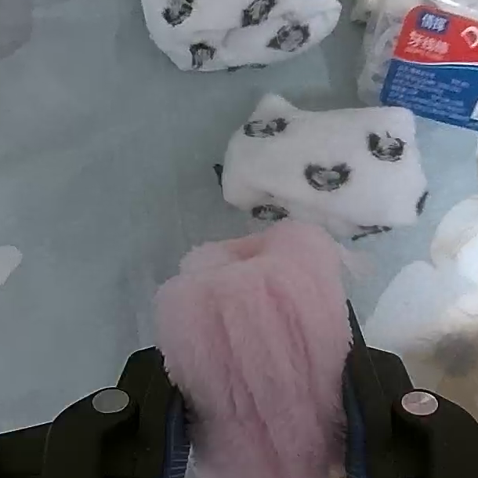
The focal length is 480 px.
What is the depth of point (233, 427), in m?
0.09
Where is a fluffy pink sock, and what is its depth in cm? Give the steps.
Pixel: (262, 361)
Edge pixels: (170, 378), (345, 360)
Size in pixels = sqrt((345 - 170)^2 + (378 - 360)^2) = 176 px
Actual size ≈ 3.6 cm
Depth = focal length * actual size / size in pixels = 480 * 3.6 / 176 = 9.8 cm
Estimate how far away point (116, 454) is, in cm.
7.3
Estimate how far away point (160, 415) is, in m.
0.08
